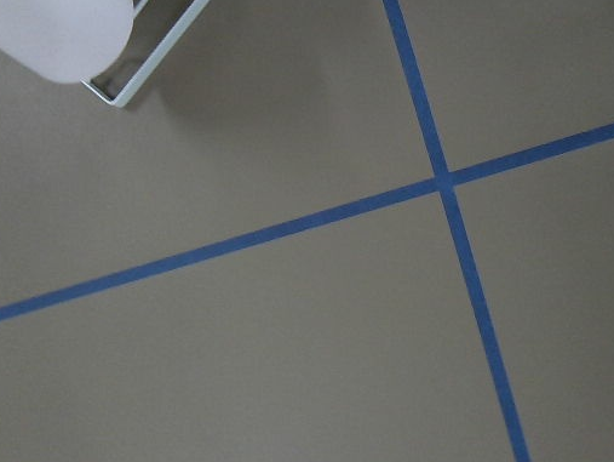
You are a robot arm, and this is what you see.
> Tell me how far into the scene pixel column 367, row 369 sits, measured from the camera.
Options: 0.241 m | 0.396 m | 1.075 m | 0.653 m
0.396 m
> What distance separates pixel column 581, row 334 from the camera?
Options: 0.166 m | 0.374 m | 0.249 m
0.374 m
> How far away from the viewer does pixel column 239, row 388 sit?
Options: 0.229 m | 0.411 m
0.411 m
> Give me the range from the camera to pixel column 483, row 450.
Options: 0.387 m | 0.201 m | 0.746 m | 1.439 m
0.387 m
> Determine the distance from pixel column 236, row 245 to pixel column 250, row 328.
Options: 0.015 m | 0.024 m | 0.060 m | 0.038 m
0.060 m
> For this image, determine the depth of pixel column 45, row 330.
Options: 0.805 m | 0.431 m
0.431 m
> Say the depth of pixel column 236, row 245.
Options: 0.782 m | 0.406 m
0.406 m
